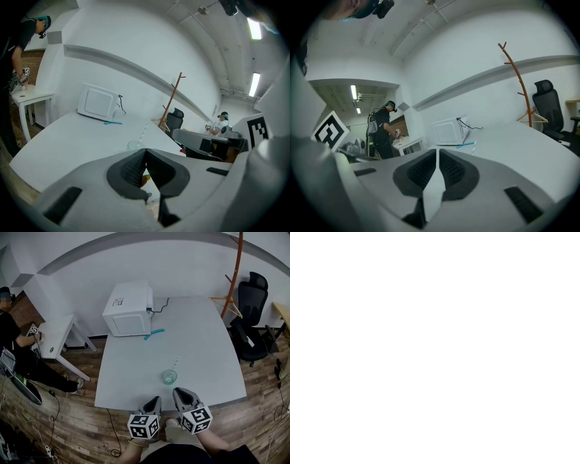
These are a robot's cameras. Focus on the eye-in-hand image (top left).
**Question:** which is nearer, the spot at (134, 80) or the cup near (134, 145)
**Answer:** The cup near (134, 145).

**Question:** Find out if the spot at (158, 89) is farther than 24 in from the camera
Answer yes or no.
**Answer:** Yes.

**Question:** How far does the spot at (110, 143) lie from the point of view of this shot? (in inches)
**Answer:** 12.9 in.

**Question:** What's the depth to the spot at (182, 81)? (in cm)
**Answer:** 117.8 cm.

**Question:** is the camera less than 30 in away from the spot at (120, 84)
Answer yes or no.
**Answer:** No.

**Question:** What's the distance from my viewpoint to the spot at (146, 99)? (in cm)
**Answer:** 117.4 cm.

